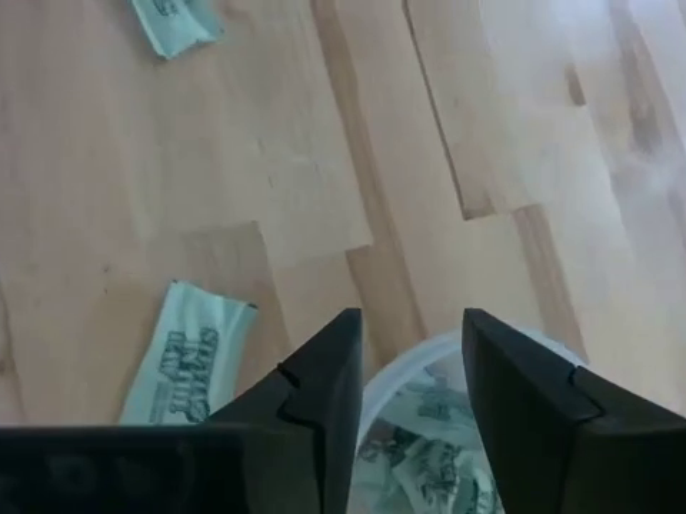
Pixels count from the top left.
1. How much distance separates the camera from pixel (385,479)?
around 6.5 inches
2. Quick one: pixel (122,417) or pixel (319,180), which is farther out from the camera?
pixel (319,180)
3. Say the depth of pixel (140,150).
around 7.0 inches
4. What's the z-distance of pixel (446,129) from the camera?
around 8.2 inches
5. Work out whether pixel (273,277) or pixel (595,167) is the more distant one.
pixel (595,167)
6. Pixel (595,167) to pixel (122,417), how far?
around 9.2 inches
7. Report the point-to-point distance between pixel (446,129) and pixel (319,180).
around 2.5 inches
